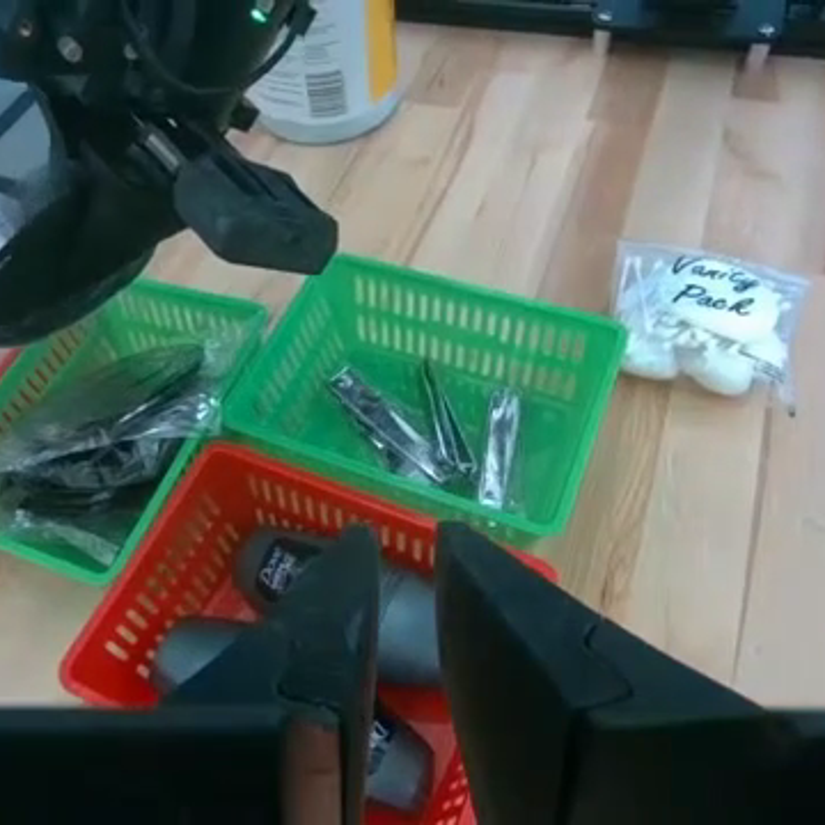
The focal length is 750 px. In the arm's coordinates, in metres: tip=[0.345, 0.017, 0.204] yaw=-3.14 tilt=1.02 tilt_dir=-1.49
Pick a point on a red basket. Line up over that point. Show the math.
Red basket: pixel (241, 493)
Where the gripper would land: (448, 820)
Gap right in the picture ~ -0.079 m
Gap up in the picture ~ 0.124 m
Picture right, in the arm's axes = (cos(yaw), sin(yaw)) = (cos(-3.14), sin(-3.14)) = (-1.000, -0.002)
Picture up, in the arm's axes = (-sin(yaw), cos(yaw)) = (0.002, -1.000)
Move = gap right * picture right + gap up * picture up = -0.079 * (-1.000, -0.002) + 0.124 * (0.002, -1.000) = (0.079, -0.124) m
New position = tip + move = (0.345, 0.017) + (0.079, -0.124) = (0.424, -0.107) m
Length of the move = sqrt(0.079**2 + (-0.124)**2) = 0.147 m
Already lined up (within 0.02 m)? 0.147 >= 0.02, so no
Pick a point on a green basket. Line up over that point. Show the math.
Green basket: pixel (379, 317)
Where the gripper would land: (448, 820)
Gap right in the picture ~ -0.017 m
Gap up in the picture ~ 0.228 m
Picture right, in the arm's axes = (cos(yaw), sin(yaw)) = (cos(-3.14), sin(-3.14)) = (-1.000, -0.002)
Picture up, in the arm's axes = (-sin(yaw), cos(yaw)) = (0.002, -1.000)
Move = gap right * picture right + gap up * picture up = -0.017 * (-1.000, -0.002) + 0.228 * (0.002, -1.000) = (0.017, -0.228) m
New position = tip + move = (0.345, 0.017) + (0.017, -0.228) = (0.362, -0.211) m
Length of the move = sqrt(0.017**2 + (-0.228)**2) = 0.229 m
Already lined up (within 0.02 m)? 0.229 >= 0.02, so no
